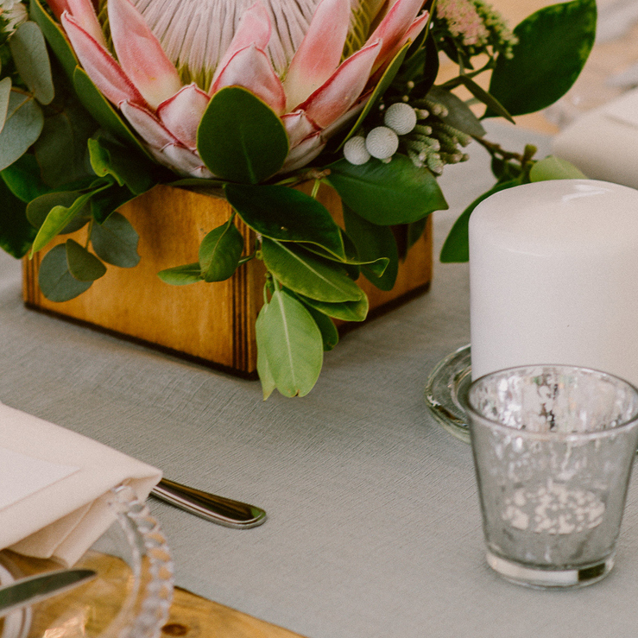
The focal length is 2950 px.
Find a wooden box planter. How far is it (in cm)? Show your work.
Position in the image: (198, 304)
Opposite edges: (23, 290), (431, 277)
Size in the image = √((431 - 23)² + (290 - 277)²) = 408 px
Actual size ≈ 16.1 cm
Distance = focal length × actual size / size in the image = 2950 × 16.1 / 408 = 116.4 cm
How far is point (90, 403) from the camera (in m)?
1.142
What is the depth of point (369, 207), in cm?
112.1
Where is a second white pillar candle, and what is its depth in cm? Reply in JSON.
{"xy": [570, 280], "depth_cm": 107.2}
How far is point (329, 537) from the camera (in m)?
1.057
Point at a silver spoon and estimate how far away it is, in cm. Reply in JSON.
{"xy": [160, 490], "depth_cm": 107.5}
